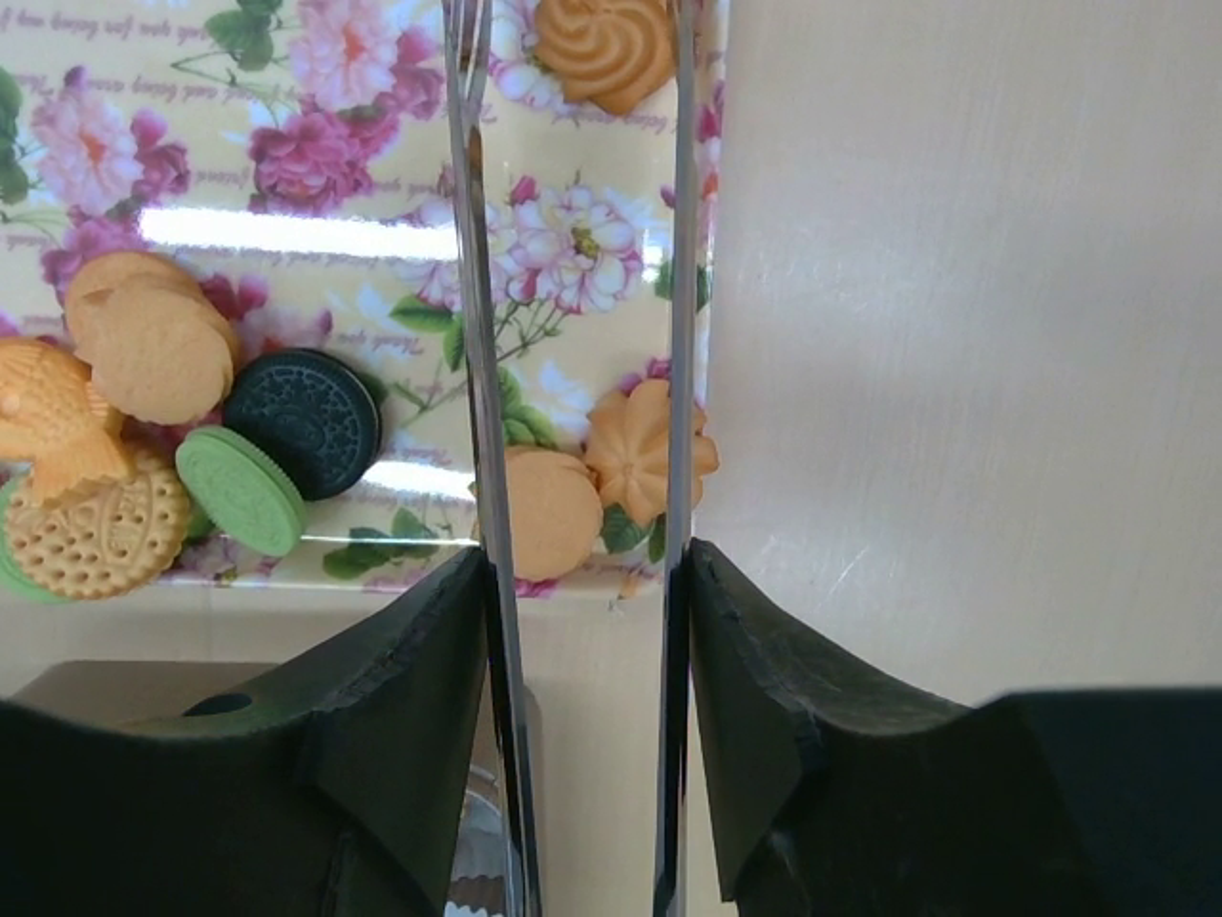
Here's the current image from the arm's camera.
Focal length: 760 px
Keeping the floral tray near (256, 142) where it is, which way must the round orange cookie near (554, 497) be moved to reach it, right or left?

left

If the round orange cookie near (554, 497) is your reference, is the floral tray near (256, 142) up or down in this image?

up

In the image, should the floral tray near (256, 142) move up or down to reach the orange flower-shaped cookie near (631, 434)?

down

Does the width of the round orange cookie near (554, 497) exceed 6.7 cm? Write 1 for yes and 0 for no.

0

